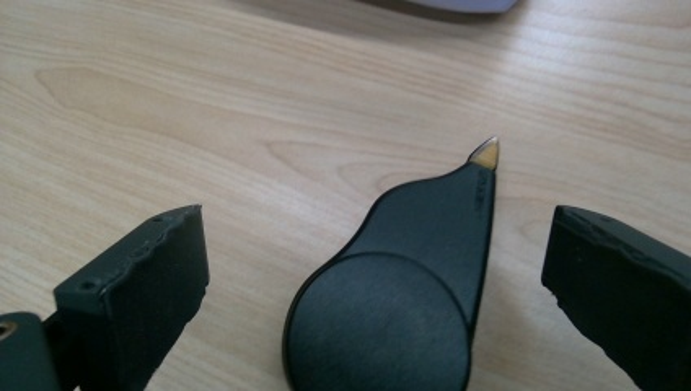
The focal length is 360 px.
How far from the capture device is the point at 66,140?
15.1 centimetres

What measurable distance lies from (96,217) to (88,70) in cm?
8.2

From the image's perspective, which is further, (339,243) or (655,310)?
(339,243)

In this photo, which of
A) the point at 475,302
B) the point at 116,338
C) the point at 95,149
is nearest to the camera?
the point at 116,338

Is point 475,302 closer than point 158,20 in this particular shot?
Yes

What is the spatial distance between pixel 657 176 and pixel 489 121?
0.059 meters

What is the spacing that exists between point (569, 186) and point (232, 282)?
121mm

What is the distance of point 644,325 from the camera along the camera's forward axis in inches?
2.45

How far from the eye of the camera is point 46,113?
15.8cm

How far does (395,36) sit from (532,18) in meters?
0.064

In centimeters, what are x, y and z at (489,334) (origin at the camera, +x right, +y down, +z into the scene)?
(4.3, 4.2, 10.5)

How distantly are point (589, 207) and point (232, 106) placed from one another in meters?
0.142

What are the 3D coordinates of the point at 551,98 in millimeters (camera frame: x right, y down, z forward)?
(83, -39, 141)

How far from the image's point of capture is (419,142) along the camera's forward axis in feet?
0.448

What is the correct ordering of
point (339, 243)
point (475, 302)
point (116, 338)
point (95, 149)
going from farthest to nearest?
point (95, 149) > point (339, 243) > point (475, 302) > point (116, 338)

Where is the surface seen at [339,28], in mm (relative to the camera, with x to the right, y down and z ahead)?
(-2, -79, 168)

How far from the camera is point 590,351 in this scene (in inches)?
3.98

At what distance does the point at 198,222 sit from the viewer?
82mm

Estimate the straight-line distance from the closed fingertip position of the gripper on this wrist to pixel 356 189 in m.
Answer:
0.020

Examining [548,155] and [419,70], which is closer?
[548,155]

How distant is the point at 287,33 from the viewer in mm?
169

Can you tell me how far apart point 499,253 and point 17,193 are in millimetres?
184

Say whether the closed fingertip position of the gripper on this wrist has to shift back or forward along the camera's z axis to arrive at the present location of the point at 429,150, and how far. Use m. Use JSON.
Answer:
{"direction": "forward", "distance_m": 0.022}

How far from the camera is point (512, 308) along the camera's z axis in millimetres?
108

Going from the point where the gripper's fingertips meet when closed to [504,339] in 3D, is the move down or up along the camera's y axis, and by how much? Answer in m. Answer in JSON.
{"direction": "down", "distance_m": 0.036}

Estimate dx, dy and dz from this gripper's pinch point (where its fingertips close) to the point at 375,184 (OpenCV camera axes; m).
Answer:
(0.002, -0.010, 0.018)

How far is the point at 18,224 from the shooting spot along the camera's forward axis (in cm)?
13.4
